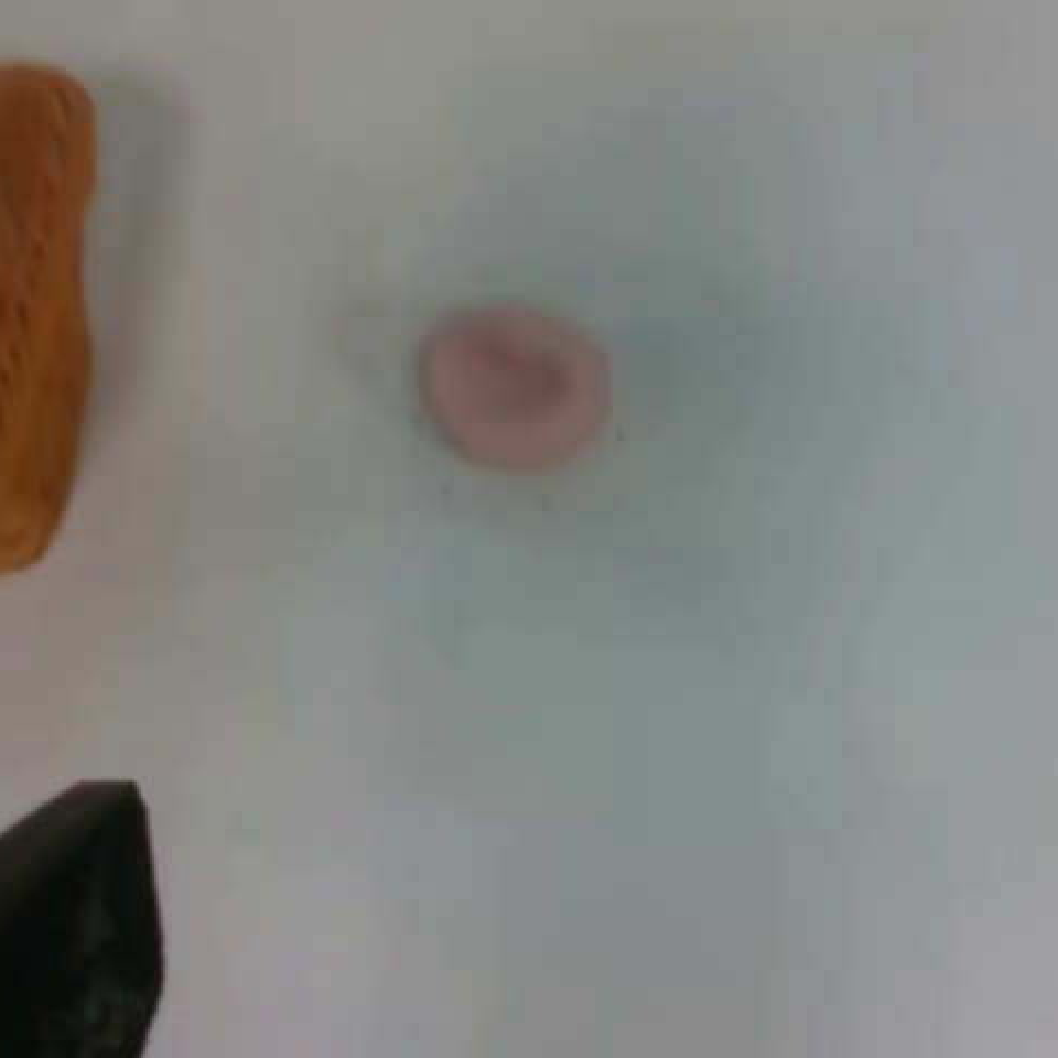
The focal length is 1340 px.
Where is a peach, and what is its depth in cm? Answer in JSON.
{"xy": [516, 389], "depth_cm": 46.7}
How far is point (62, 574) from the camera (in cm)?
46.5
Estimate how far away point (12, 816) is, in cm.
43.0
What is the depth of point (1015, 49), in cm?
56.7
